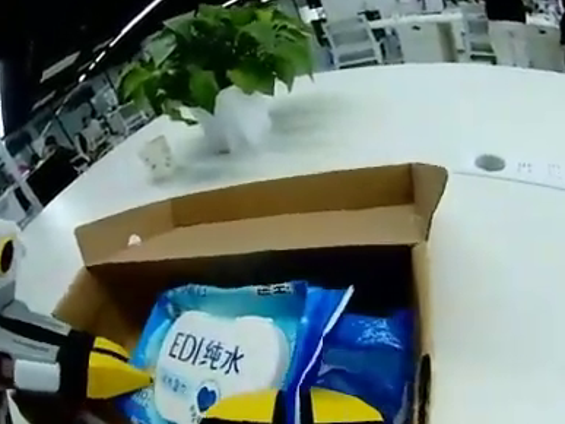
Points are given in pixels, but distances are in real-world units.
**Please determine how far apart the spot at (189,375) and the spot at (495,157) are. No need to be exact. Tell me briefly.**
Approximately 40 cm.

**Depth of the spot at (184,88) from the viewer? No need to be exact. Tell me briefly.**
Looks like 49 cm.

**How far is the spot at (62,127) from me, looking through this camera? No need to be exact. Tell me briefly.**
Roughly 462 cm from the viewpoint.

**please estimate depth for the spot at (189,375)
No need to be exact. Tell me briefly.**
Looks like 15 cm.

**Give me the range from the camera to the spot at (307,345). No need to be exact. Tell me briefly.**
It's roughly 11 cm from the lens.

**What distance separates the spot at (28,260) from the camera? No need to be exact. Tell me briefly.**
Approximately 66 cm.

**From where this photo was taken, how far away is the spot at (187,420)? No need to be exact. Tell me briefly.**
Its depth is about 13 cm.

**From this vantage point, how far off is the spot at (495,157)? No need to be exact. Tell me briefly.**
Maybe 32 cm.

